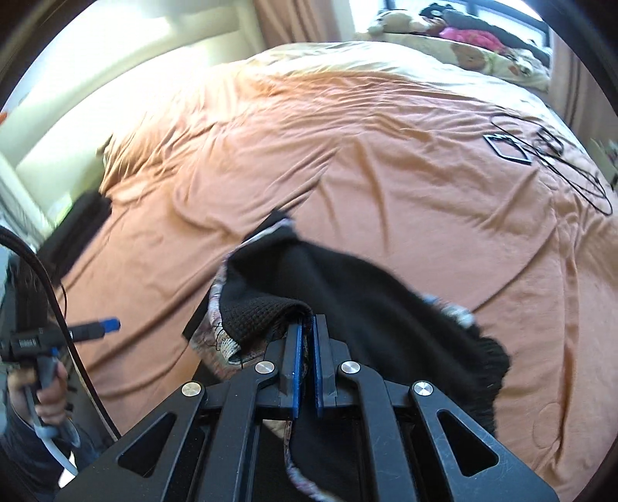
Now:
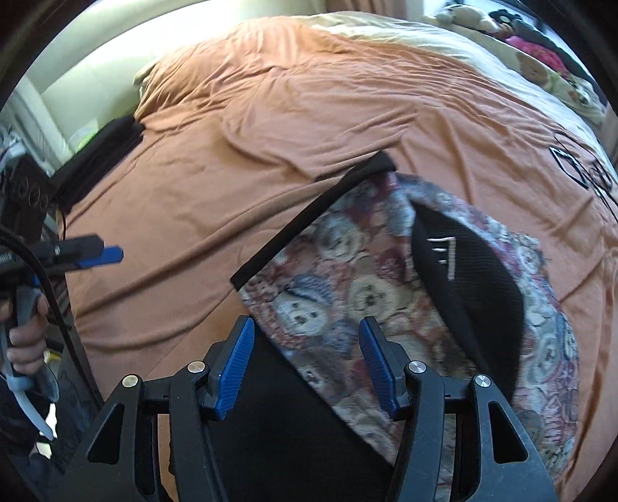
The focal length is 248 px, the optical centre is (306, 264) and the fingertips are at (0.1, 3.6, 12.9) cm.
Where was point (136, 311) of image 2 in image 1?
[129, 362]
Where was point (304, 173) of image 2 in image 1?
[235, 235]
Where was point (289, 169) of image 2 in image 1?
[223, 233]
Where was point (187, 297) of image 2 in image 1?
[160, 349]
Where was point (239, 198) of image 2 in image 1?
[190, 264]
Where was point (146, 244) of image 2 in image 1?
[126, 310]
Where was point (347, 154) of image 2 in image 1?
[272, 206]
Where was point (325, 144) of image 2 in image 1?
[254, 201]
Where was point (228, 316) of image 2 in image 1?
[192, 360]
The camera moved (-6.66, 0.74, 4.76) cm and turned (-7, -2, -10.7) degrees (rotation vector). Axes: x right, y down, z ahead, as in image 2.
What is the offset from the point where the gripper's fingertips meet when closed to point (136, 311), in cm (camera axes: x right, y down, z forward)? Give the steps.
In image 1: (129, 362)
Lens distortion: too large to triangulate
Estimated depth: about 21.2 cm
Right of the camera: about -17.9 cm
Down from the camera: about 4.9 cm
Offset = (right, down, depth) - fingertips = (-17.9, 4.9, 21.2) - (0.1, 3.6, 12.9) = (-18.0, 1.3, 8.3) cm
Is that point where the fingertips would close? no
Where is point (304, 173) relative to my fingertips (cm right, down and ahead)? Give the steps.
In image 1: (235, 235)
Lens distortion: small
With the camera's turn undone = (235, 235) rotated by (7, 2, 10.7) degrees = (252, 192)
Parallax in x = 252 - 304 = -52 px
Pixels from centre = 252 - 306 = -54 px
Depth = (focal length * move right - pixels from centre * move ahead) / parallax = (248 * (-6.66) - (-54) * 4.76) / (-52) = (-1651.68 - (-257.04)) / (-52) = -1394.64 / (-52) = 26.8 cm
Right of the camera: about -0.1 cm
Down from the camera: about -10.2 cm
Offset = (right, down, depth) - fingertips = (-0.1, -10.2, 26.8) - (0.1, 3.6, 12.9) = (-0.2, -13.8, 13.9) cm
Is that point where the fingertips would close? no
